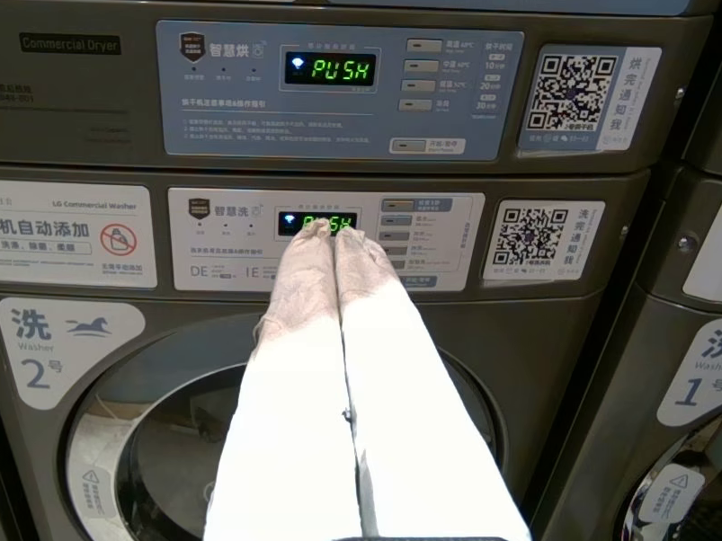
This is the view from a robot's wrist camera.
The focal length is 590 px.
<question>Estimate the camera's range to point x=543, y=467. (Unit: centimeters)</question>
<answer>81.1 centimeters.</answer>
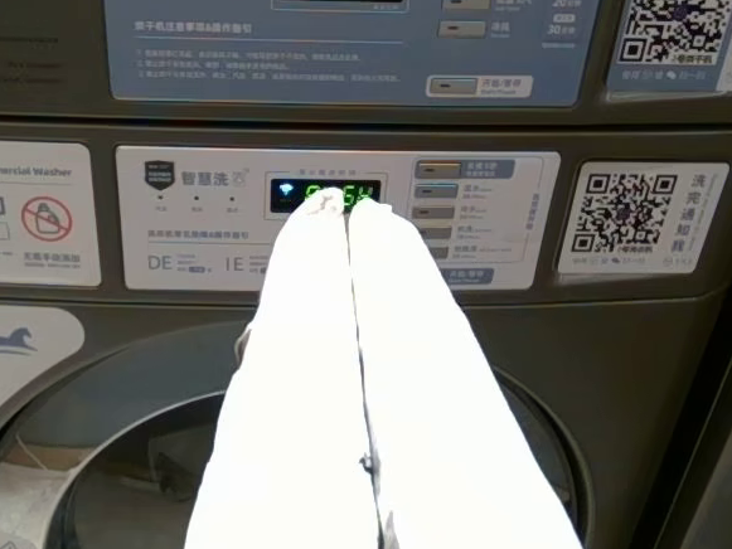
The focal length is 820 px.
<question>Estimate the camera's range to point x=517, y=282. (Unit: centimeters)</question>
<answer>57.9 centimeters.</answer>
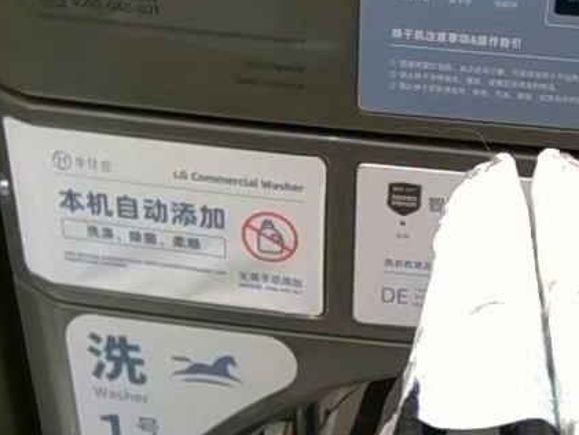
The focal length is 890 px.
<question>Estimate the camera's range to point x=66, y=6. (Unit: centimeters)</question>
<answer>48.4 centimeters.</answer>
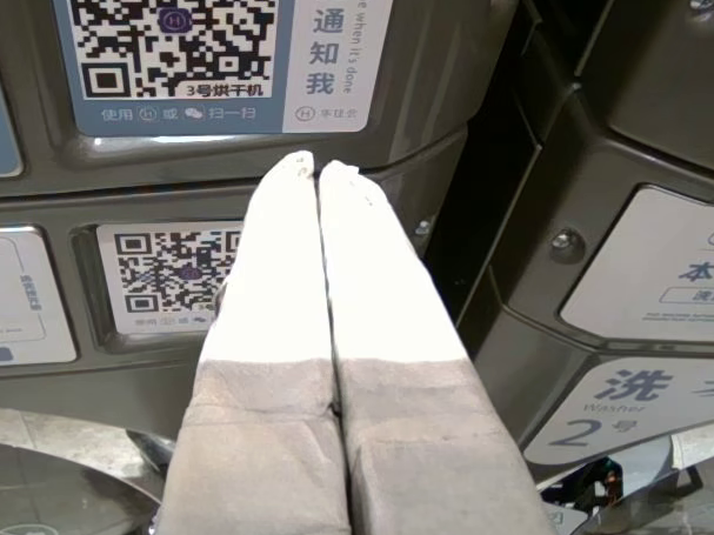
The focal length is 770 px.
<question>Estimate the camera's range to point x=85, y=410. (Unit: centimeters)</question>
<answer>39.8 centimeters.</answer>
